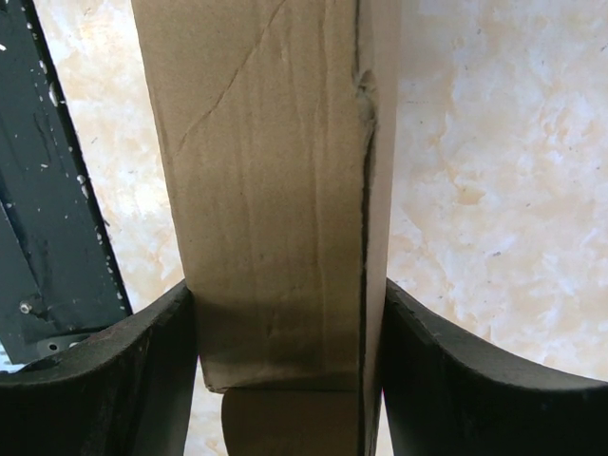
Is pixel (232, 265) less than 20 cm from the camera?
Yes.
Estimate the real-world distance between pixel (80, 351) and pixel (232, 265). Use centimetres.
roughly 4.7 cm
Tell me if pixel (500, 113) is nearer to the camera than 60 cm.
Yes.
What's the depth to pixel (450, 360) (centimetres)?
It's roughly 7.8 cm from the lens.
